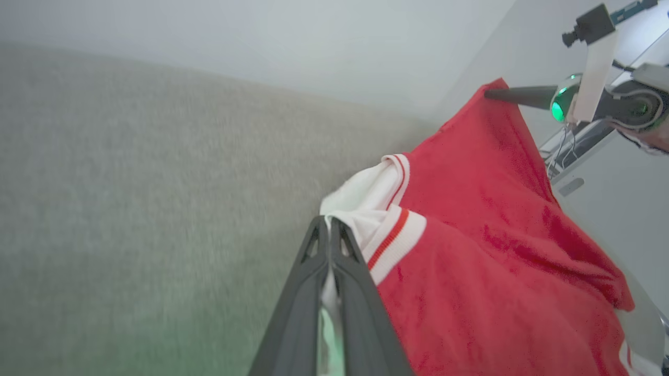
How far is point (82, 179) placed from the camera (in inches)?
5.19

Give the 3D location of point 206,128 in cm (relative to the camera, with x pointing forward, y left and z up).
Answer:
(18.8, 9.3, 3.8)

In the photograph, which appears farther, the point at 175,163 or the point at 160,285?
the point at 175,163

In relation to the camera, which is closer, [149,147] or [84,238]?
[84,238]

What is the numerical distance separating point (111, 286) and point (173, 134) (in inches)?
4.06

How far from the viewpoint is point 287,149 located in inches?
8.11

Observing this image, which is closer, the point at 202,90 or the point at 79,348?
the point at 79,348

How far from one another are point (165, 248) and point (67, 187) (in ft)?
0.203

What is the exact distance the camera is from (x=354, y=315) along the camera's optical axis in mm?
61

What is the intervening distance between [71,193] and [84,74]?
115 mm

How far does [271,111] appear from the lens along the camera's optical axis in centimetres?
23.3

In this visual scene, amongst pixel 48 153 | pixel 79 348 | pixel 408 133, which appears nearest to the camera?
pixel 79 348

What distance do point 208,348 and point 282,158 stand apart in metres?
0.127

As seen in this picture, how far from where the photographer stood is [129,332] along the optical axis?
101 mm

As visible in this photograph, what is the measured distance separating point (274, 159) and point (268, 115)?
0.180ft

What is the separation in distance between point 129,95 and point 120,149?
57 mm

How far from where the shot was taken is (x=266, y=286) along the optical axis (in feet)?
0.436

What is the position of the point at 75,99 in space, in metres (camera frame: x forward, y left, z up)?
(0.164, 0.173, 0.055)

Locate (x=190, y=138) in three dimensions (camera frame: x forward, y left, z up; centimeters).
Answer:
(17.7, 9.9, 2.9)

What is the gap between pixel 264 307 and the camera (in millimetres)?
126

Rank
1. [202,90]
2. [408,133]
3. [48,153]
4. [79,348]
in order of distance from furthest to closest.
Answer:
[408,133]
[202,90]
[48,153]
[79,348]

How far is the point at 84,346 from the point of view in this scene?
3.66 inches

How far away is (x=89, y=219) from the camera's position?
0.398 ft
